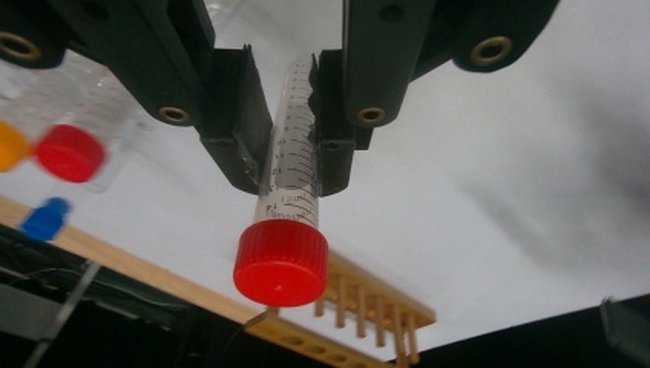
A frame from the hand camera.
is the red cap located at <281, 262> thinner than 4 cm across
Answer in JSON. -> {"result": true}
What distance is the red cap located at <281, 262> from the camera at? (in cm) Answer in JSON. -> {"result_cm": 5.7}
